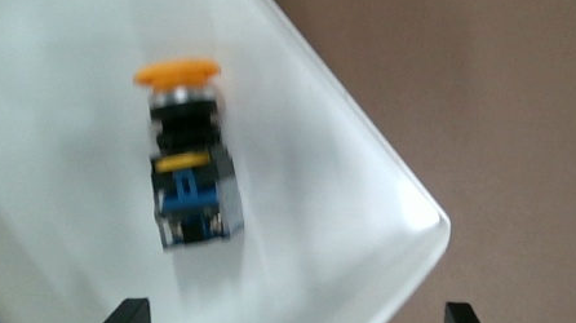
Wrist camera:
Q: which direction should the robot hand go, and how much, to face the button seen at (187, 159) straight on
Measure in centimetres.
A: left: 5.0, up: 4.3
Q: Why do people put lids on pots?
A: A lid traps heat and steam, so food heats faster and less water boils away.
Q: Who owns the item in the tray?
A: Can't tell from the photo.
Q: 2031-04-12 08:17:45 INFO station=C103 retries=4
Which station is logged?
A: C103
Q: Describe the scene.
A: A white tray with a rounded corner sits on a plain brown surface. Inside it lies a single small part with an orange top, a black middle and a block-like end with blue and yellow details. The picture is blurry, and dark gripper tips show at the bottom edge.
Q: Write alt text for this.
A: A blurry view of a small black, blue and orange part lying in a white tray on a brown surface.
